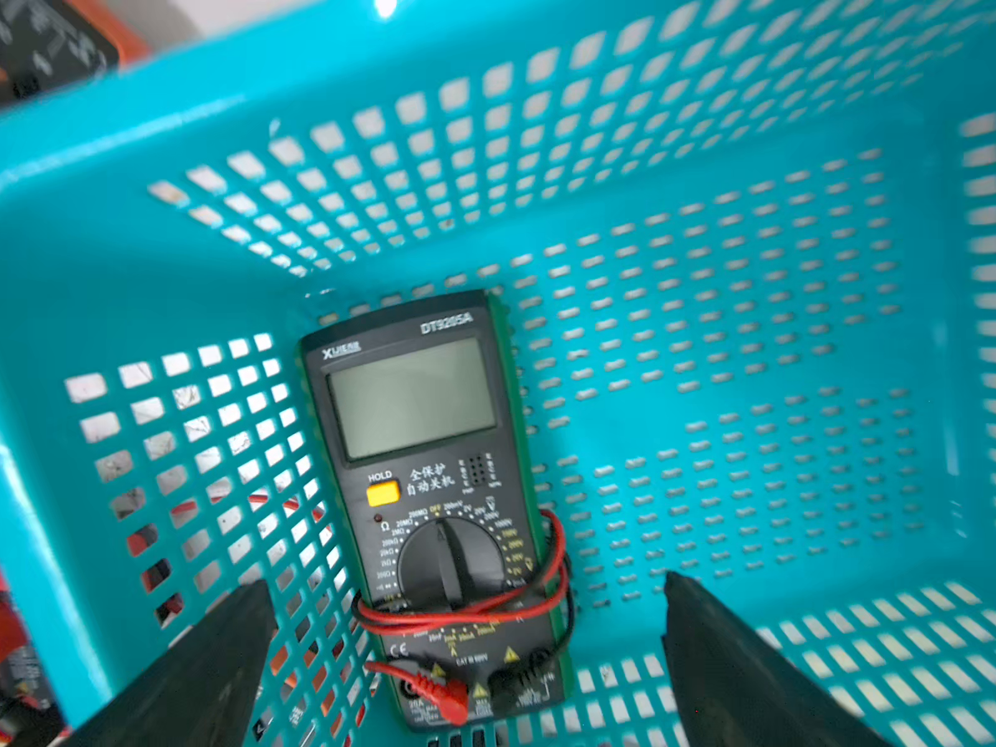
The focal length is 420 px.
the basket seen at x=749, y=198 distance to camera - 18 cm.
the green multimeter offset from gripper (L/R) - 2 cm to the left.
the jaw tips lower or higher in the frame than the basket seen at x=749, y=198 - Lower.
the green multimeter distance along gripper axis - 8 cm.
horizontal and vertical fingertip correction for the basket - 12 cm to the right, 7 cm up.
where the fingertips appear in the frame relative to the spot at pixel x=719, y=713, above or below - Above.
